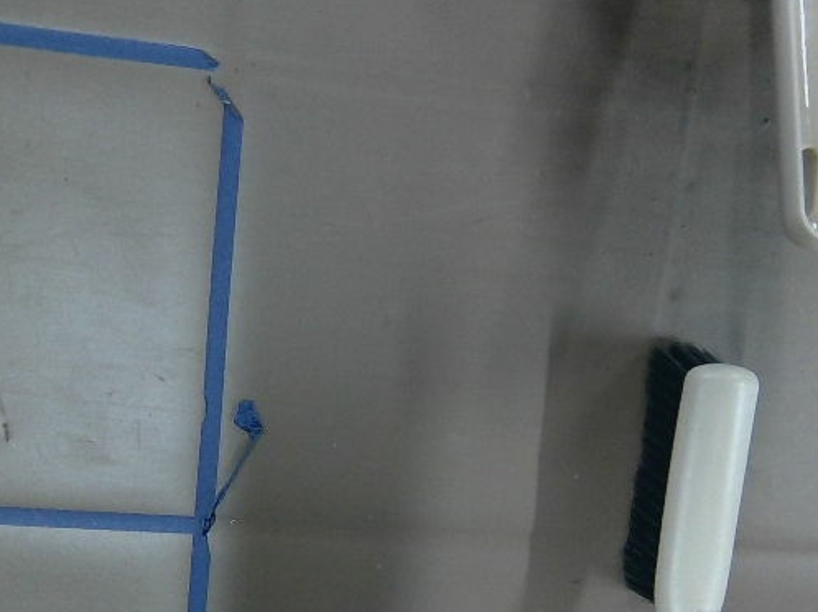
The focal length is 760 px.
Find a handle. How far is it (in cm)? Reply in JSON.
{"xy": [718, 405], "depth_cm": 37.5}
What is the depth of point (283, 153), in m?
0.39
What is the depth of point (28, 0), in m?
0.36
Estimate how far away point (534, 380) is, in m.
0.42
